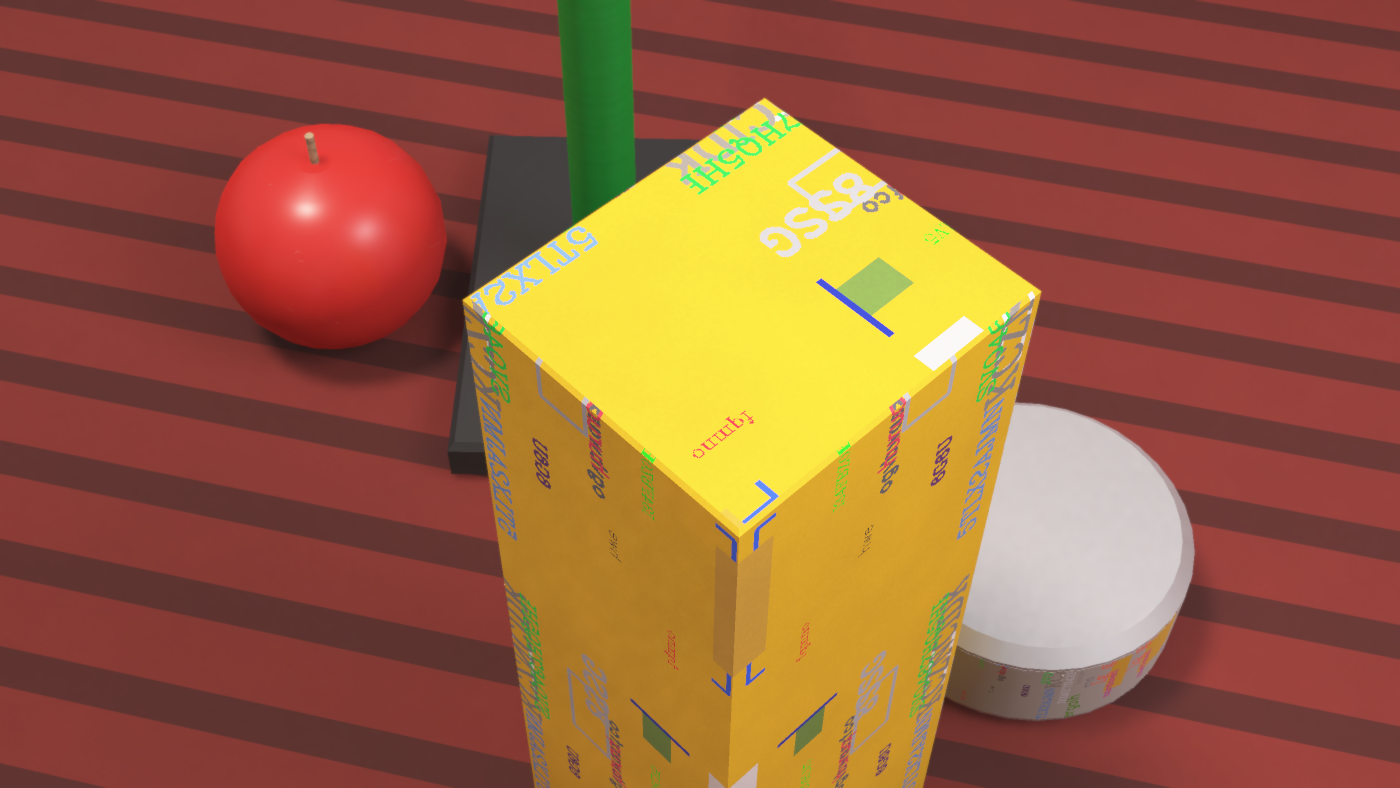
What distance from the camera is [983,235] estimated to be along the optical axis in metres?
0.580

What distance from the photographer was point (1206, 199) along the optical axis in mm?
591

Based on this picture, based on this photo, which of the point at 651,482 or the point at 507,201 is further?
the point at 507,201

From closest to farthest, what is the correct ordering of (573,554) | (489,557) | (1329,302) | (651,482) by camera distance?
(651,482) < (573,554) < (489,557) < (1329,302)

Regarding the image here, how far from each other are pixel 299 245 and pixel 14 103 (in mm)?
178

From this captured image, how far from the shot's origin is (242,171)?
0.517 metres

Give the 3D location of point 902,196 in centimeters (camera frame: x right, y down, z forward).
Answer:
(3.6, -3.5, 31.7)

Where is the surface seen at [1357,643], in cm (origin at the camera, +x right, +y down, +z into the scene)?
(18.0, 6.8, 48.7)

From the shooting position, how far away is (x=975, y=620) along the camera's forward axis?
0.450 metres

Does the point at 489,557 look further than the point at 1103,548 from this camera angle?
Yes

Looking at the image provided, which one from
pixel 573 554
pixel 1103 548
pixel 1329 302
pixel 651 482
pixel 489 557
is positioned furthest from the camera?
pixel 1329 302

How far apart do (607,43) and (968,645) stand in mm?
180

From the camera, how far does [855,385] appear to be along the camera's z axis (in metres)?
0.290

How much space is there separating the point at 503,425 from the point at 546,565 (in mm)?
38

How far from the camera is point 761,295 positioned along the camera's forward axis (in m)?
0.302

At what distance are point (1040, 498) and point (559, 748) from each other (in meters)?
0.148

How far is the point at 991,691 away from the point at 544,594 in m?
0.151

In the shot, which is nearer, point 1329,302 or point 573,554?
point 573,554

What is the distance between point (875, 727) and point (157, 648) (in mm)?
208

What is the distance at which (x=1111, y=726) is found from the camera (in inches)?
18.53

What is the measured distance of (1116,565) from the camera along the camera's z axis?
46.0 centimetres

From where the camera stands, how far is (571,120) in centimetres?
48.6

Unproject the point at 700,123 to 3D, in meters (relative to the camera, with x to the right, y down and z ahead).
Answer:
(0.000, -0.093, 0.612)
